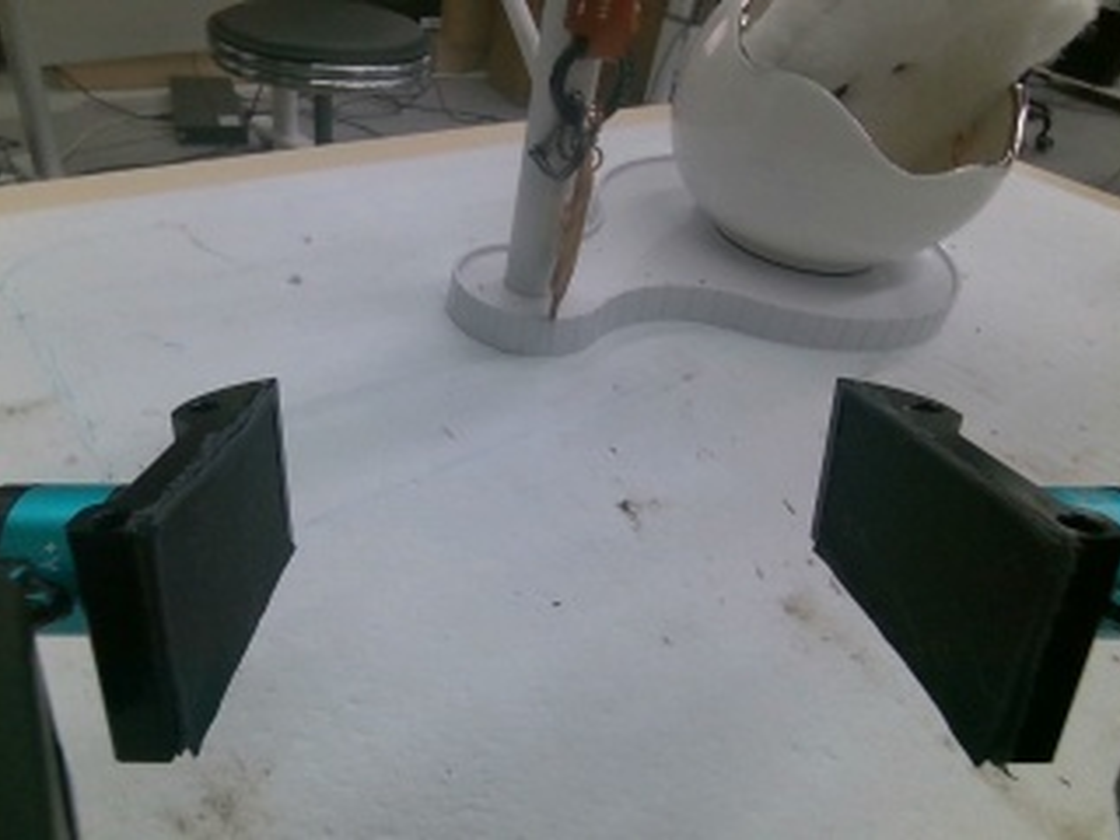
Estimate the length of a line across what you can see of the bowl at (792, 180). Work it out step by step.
Actual size ≈ 12.5 cm
Edge pixels: (674, 108), (986, 200)
Size in the image = √((986 - 674)² + (200 - 108)²) = 325 px
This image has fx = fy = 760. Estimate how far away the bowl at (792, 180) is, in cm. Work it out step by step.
Depth = focal length · actual size / size in the image = 760 · 12.5 / 325 = 29.2 cm
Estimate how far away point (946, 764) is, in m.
0.167
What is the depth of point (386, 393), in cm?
24.6
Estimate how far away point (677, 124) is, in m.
0.321
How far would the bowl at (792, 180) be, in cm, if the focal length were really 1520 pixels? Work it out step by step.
Depth = focal length · actual size / size in the image = 1520 · 12.5 / 325 = 58.5 cm
